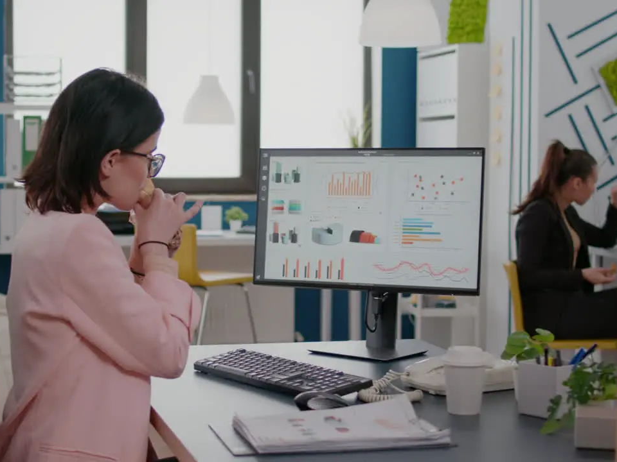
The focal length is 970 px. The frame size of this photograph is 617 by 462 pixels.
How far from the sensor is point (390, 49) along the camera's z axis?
552 cm

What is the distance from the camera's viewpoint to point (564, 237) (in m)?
3.87

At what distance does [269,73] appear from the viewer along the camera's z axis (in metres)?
5.62

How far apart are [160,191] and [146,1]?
4.00 meters

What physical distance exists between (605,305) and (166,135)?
8.93ft

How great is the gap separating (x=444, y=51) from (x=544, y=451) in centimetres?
402

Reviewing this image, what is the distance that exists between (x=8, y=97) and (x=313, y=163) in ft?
9.85

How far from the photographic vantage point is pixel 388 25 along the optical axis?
10.2ft

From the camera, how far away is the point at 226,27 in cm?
552

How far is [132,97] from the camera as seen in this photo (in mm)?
1495

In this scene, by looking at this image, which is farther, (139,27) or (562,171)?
(139,27)

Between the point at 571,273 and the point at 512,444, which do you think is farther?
the point at 571,273

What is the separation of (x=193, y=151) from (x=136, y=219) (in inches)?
156

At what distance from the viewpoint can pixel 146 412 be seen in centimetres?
145

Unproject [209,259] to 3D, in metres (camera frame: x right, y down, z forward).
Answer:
(-0.54, 0.16, 5.27)

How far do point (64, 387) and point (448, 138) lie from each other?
3.92 m

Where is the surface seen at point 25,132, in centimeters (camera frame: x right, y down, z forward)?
(-133, -46, 451)

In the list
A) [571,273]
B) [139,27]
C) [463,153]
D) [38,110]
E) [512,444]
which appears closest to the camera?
[512,444]

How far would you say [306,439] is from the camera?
1302 mm

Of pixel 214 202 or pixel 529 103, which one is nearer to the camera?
pixel 529 103

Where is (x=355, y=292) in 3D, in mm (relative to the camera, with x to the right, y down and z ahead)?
(265, 345, 5467)

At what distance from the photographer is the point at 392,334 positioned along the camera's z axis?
2.10 metres

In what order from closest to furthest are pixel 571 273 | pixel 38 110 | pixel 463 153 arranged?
1. pixel 463 153
2. pixel 571 273
3. pixel 38 110
